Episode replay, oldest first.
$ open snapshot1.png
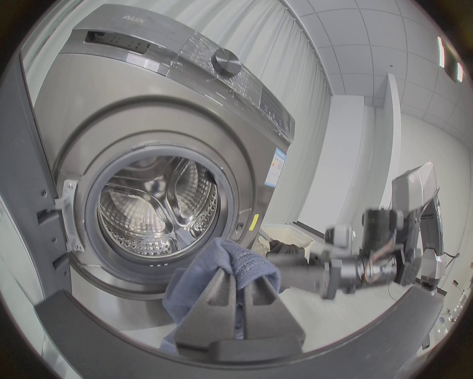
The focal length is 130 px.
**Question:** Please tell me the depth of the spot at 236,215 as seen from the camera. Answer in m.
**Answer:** 0.341

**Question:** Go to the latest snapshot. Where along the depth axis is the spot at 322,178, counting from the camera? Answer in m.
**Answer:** 2.102

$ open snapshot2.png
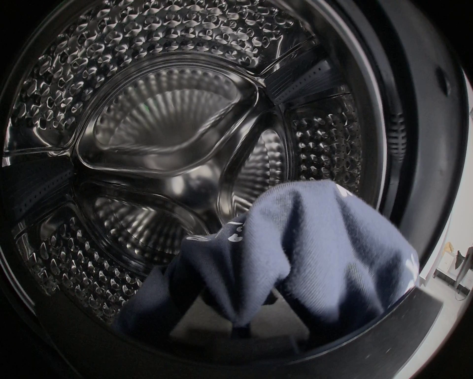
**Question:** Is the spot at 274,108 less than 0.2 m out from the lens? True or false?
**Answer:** false

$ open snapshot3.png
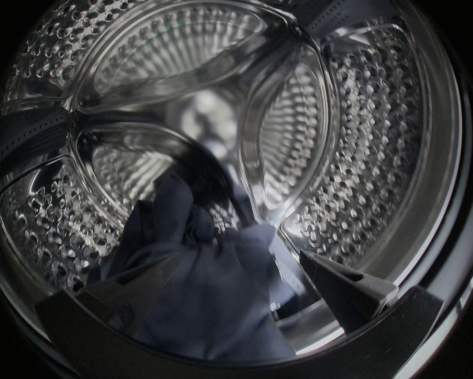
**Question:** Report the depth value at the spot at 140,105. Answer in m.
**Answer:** 0.126

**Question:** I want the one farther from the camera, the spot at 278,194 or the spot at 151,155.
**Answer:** spot at 278,194

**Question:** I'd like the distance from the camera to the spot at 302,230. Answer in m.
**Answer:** 0.243

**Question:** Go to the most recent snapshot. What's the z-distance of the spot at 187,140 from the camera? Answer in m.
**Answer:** 0.163

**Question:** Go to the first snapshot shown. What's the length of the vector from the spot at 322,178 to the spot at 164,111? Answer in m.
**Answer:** 2.584

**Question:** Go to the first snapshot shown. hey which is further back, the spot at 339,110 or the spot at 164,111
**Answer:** spot at 339,110

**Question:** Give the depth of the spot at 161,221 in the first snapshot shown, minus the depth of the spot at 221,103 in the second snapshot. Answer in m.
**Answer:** 0.273

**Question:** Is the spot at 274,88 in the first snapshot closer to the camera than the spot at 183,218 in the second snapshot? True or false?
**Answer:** false

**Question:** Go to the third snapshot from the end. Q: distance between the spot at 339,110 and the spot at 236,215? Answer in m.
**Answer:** 3.098

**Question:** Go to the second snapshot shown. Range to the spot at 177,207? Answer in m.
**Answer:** 0.222

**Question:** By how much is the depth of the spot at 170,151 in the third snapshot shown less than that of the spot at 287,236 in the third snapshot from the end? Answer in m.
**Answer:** 0.755

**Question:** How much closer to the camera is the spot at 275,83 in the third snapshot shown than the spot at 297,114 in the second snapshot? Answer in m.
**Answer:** 0.101

